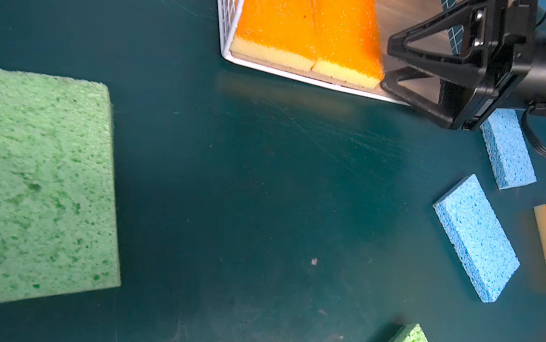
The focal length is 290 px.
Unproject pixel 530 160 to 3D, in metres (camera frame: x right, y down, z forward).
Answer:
(0.397, -0.018, 0.397)

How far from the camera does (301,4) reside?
0.265 metres

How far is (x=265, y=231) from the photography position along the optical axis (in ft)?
0.726

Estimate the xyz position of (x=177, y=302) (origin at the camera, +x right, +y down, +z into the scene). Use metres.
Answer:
(-0.061, 0.081, 0.186)

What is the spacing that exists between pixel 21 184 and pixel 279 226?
0.488 feet

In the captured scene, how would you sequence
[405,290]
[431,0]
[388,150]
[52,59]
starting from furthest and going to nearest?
1. [431,0]
2. [388,150]
3. [405,290]
4. [52,59]

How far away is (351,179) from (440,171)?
0.129 meters

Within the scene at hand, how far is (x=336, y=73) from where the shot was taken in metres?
0.268

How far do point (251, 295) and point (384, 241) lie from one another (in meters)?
0.135

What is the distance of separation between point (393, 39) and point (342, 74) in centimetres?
4.8

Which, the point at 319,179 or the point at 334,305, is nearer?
the point at 334,305

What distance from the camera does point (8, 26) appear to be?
0.711 ft

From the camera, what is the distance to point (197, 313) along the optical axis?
0.187 m

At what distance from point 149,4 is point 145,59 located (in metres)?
0.045

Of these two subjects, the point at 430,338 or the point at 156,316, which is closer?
the point at 156,316

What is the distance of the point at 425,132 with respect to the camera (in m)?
0.325

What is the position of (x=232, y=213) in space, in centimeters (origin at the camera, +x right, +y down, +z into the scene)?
(-2.9, 3.1, 21.8)

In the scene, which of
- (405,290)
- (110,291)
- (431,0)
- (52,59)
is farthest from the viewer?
(431,0)

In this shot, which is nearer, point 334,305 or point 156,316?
point 156,316

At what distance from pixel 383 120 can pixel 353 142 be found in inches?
2.09

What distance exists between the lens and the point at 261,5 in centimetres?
24.8

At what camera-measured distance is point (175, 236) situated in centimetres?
20.0

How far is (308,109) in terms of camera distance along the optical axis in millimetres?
275
